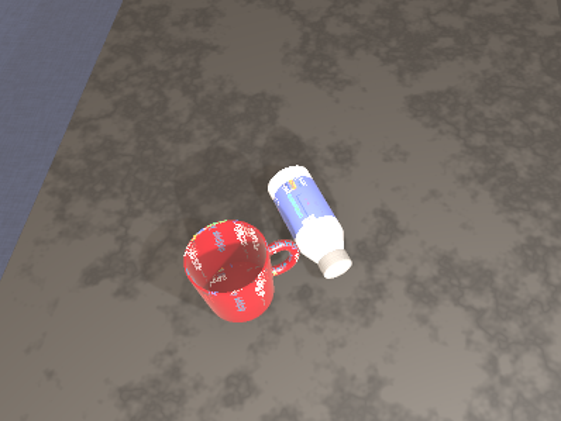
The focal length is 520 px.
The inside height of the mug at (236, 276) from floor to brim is 7 cm.
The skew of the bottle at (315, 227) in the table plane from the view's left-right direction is 66°.
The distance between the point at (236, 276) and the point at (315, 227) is 10 cm.
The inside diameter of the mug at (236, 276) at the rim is 7 cm.
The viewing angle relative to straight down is 34°.
